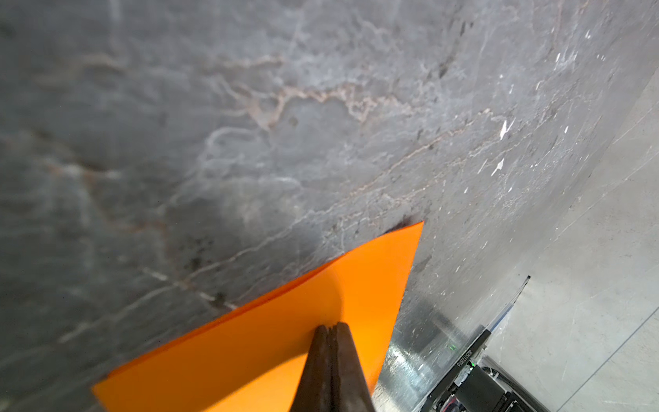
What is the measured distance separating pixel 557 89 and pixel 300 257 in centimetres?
16.3

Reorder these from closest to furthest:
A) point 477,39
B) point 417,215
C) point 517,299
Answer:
1. point 477,39
2. point 417,215
3. point 517,299

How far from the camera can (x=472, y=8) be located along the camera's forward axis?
6.7 centimetres

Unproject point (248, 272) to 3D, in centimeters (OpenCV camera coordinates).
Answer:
(-1.9, 1.4, 6.2)

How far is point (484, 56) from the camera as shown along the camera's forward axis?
0.264ft

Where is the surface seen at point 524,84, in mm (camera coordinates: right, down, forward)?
(83, -48, 109)

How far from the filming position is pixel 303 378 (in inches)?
2.97

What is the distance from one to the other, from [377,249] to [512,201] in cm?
14.9

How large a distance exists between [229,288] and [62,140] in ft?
0.129

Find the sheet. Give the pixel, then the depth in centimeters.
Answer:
(241, 355), 7.4 centimeters

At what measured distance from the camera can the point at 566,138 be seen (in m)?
0.206

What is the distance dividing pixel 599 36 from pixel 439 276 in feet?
0.515

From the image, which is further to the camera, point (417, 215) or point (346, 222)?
point (417, 215)

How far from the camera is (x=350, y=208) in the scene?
0.244 feet

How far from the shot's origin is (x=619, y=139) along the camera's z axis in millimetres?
470

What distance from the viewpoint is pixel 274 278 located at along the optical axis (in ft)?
0.226

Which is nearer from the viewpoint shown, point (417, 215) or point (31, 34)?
point (31, 34)

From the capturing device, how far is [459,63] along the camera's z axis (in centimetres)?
7.4
